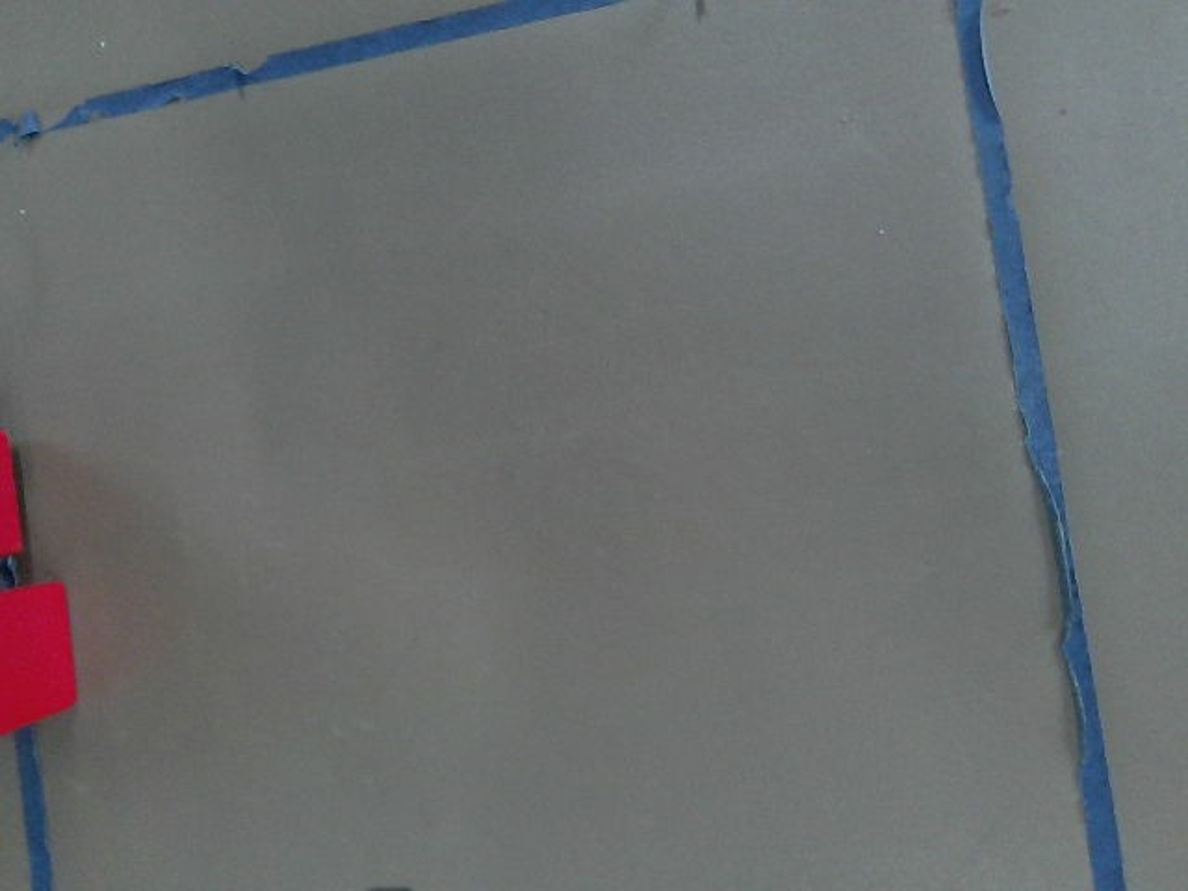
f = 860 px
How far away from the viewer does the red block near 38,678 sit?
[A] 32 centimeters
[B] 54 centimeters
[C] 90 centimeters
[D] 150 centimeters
A
